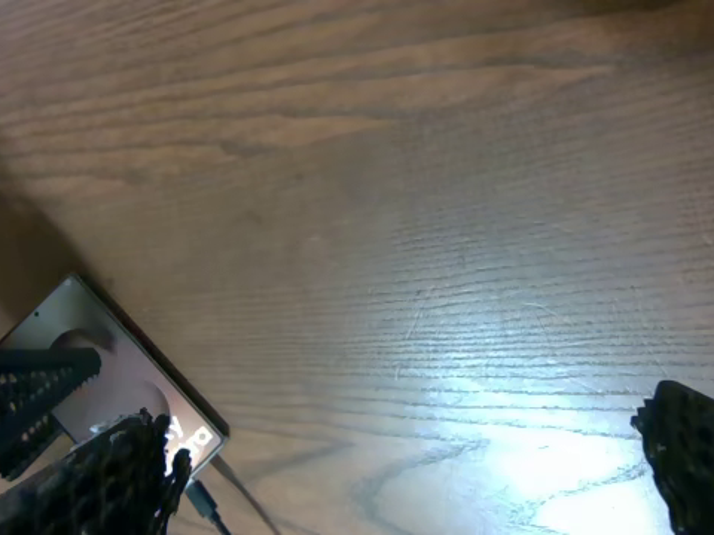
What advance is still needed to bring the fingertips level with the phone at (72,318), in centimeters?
21.6 cm forward.
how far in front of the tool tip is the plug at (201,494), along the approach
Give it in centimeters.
Around 16.7 cm forward.
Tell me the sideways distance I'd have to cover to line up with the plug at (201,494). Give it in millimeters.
About 131 mm to the left, I think.
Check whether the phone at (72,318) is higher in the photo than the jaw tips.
Yes.
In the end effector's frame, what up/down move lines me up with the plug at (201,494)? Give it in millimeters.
The up/down move of the end effector in its own frame that lines it up with the plug at (201,494) is 215 mm down.
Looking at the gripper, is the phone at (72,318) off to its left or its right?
Left, no doubt.
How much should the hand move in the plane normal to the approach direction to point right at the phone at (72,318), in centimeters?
It's 22.2 cm to the left and 10.2 cm down.
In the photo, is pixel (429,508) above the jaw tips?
No.
